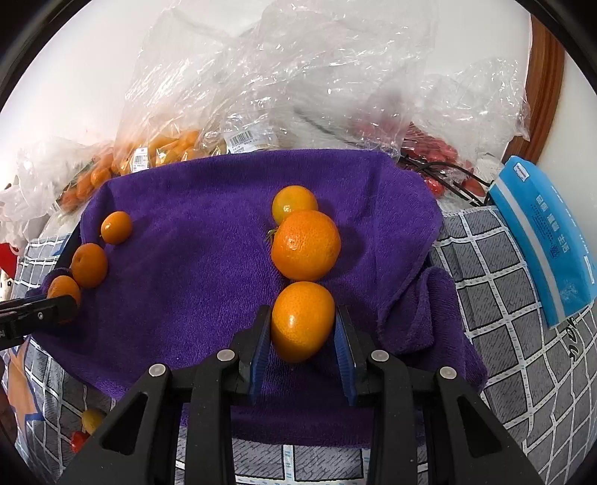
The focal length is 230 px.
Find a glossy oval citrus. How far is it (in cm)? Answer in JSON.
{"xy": [303, 312], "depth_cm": 9.9}
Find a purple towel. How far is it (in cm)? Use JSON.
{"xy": [193, 273], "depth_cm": 15.5}
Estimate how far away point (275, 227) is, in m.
0.17
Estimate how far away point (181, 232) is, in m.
0.18
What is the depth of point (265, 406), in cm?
10.2
